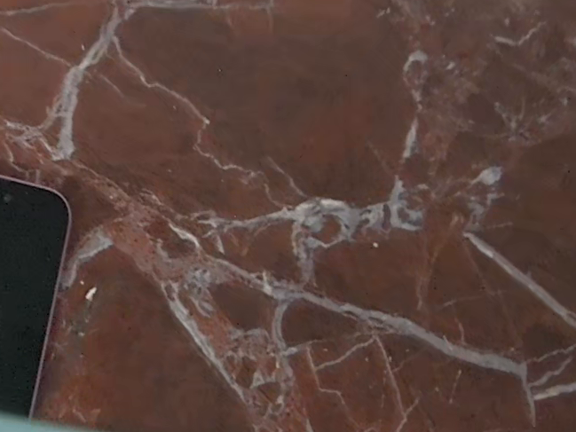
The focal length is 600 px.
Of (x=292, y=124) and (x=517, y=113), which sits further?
(x=517, y=113)

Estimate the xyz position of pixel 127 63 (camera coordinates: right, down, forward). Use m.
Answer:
(-0.072, -0.065, 0.269)

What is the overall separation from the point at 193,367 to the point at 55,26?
154 millimetres

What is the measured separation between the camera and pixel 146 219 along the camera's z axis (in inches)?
10.33

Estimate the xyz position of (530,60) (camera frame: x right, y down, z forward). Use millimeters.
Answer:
(119, -79, 375)

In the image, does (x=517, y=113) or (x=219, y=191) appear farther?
(x=517, y=113)

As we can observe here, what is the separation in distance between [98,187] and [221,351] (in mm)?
83

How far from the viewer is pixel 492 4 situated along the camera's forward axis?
372 millimetres

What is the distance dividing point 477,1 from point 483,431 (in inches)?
7.91

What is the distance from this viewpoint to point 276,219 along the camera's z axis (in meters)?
0.29

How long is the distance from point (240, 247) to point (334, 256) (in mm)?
45

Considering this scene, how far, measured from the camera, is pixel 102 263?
0.25 m

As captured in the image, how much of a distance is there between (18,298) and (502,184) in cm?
24.3

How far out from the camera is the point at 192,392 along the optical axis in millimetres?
261

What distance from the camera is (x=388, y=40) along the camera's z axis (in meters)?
0.34

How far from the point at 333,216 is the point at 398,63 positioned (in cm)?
8.7

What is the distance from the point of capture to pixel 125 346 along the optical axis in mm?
251

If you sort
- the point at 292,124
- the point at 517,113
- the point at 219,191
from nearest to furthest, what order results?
the point at 219,191 → the point at 292,124 → the point at 517,113

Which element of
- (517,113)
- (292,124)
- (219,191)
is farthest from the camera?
(517,113)

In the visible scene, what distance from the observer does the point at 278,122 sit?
0.984 ft

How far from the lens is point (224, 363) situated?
10.60 inches

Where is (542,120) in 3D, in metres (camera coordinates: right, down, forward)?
(0.121, -0.049, 0.371)
